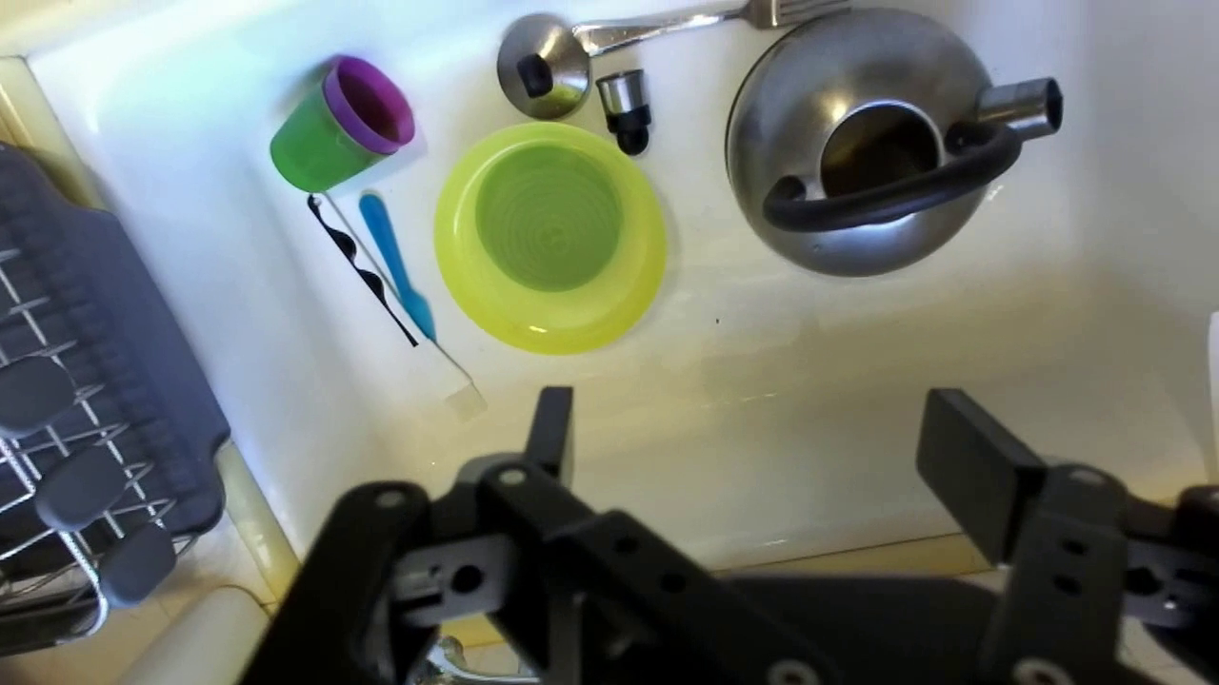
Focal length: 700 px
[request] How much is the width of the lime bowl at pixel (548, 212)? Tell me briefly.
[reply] Looks like 0.185 m.
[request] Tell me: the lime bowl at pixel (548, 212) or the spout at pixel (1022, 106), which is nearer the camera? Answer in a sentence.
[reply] The spout is nearer the lens.
